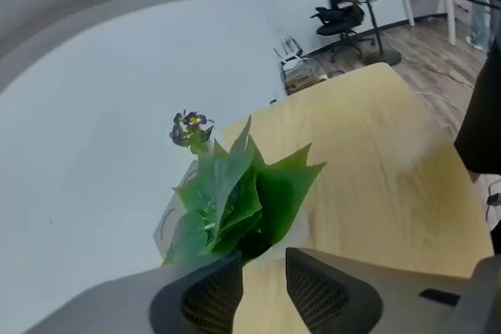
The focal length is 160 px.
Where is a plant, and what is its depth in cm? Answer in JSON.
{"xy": [189, 133], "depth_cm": 37.1}
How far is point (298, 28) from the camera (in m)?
1.79
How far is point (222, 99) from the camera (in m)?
0.73
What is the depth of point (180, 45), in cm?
53.9
